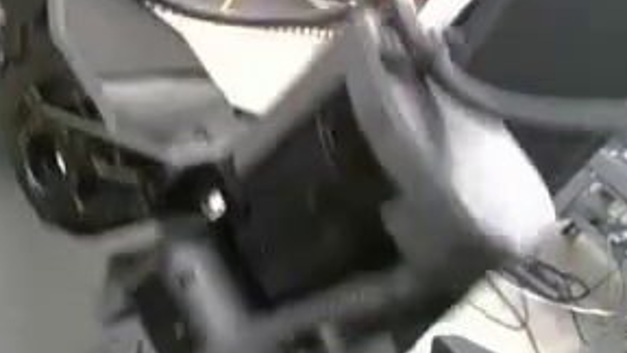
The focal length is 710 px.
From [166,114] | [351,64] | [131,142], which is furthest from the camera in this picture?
[166,114]

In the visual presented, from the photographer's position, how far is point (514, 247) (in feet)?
0.606

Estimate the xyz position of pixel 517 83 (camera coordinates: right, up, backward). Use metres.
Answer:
(0.401, 0.181, -1.518)

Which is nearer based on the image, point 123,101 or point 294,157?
point 294,157

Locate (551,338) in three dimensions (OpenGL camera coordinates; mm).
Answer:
(892, -621, -2780)

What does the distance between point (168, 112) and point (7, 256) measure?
0.334m

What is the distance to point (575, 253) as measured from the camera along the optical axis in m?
3.184

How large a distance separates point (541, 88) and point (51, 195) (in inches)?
55.84

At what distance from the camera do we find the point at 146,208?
0.720ft

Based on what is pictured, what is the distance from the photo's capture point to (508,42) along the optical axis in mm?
1455

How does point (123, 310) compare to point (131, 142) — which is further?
point (123, 310)

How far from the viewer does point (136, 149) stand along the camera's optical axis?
210 mm

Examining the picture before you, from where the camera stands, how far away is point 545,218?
206 millimetres

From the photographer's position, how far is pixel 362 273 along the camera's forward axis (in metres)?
0.196

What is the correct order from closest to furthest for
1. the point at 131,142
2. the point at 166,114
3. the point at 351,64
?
the point at 351,64
the point at 131,142
the point at 166,114

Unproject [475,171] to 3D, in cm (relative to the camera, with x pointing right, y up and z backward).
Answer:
(4.1, 0.1, -19.1)

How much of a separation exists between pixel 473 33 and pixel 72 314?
1.148 m

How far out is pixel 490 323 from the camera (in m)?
2.630

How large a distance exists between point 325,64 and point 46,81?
0.100 metres

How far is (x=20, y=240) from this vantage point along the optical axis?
528 millimetres

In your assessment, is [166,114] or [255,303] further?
[166,114]

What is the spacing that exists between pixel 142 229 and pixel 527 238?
11.8 cm

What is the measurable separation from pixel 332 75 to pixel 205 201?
0.058 m
